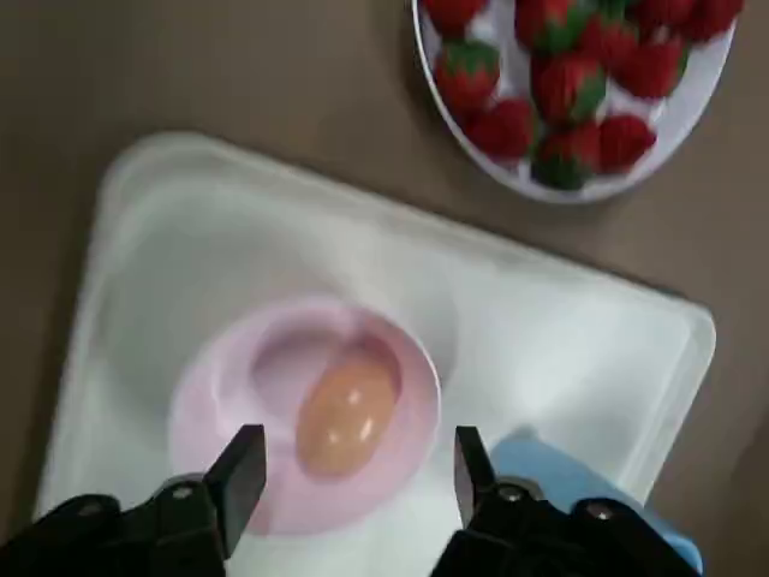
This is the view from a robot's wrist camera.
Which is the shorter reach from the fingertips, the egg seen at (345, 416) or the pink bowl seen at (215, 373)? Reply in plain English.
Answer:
The egg.
